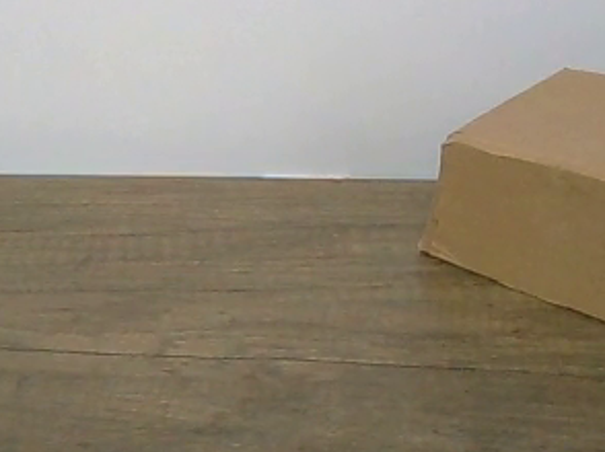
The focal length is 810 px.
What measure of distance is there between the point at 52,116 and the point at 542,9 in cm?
28.7

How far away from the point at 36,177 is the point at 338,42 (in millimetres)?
193

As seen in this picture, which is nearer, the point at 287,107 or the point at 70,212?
the point at 70,212

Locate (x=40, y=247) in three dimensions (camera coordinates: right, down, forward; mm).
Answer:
(-134, 10, 398)

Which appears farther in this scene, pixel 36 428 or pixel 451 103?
pixel 451 103

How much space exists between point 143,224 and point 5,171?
15.3 cm

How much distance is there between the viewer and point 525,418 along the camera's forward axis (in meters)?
0.293

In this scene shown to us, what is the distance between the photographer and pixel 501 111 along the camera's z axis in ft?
1.250

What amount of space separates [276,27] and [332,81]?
45mm

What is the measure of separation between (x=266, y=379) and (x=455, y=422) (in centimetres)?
7.1

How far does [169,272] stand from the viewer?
1.236 feet

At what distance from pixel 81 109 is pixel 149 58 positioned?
5.6 cm

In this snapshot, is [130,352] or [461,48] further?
[461,48]

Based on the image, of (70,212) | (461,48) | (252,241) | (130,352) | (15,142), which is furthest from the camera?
(15,142)

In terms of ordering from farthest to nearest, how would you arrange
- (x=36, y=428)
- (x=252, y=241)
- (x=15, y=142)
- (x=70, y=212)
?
(x=15, y=142)
(x=70, y=212)
(x=252, y=241)
(x=36, y=428)

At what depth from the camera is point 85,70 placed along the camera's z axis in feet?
1.580

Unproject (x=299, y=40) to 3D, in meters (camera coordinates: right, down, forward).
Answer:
(-0.003, -0.104, 0.471)

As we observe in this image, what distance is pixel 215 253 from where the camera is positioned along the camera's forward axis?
0.393 m

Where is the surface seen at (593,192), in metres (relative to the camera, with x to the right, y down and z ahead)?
(0.109, -0.012, 0.327)

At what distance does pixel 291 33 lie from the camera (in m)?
0.469

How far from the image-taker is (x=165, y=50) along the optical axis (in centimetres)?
47.5

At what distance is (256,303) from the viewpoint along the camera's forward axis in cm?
35.5

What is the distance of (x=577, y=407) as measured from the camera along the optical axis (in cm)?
29.8
